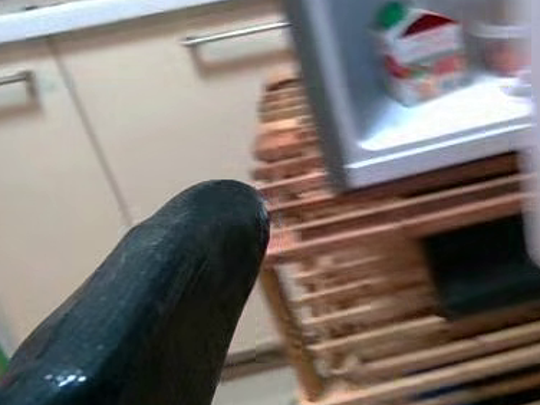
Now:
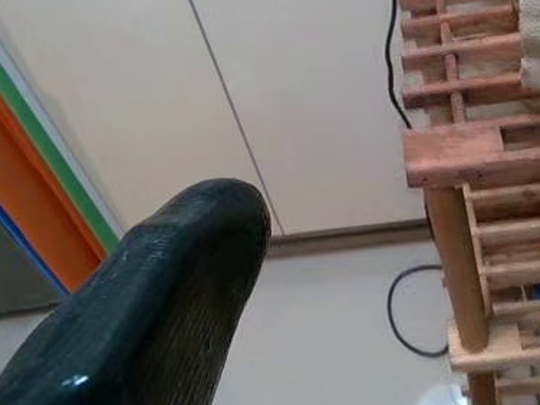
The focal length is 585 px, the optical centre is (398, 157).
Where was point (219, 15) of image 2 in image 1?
[125, 172]
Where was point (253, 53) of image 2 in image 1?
[155, 201]
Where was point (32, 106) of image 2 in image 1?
out of view
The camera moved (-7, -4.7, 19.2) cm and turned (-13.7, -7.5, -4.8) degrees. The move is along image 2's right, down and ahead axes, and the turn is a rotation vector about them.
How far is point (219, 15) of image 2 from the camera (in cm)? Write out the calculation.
Match in image 1: (125, 172)
Lens distortion: small
Corrected for the turn = (125, 172) rotated by (13.7, 7.5, 4.8) degrees = (213, 13)
Parallax in x = 213 - 219 = -6 px, too small to triangulate
Depth by eye ≈ 77.3 cm
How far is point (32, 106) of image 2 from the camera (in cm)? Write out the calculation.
Match in image 1: out of view, so can't triangulate
Depth by eye ≈ 84.6 cm
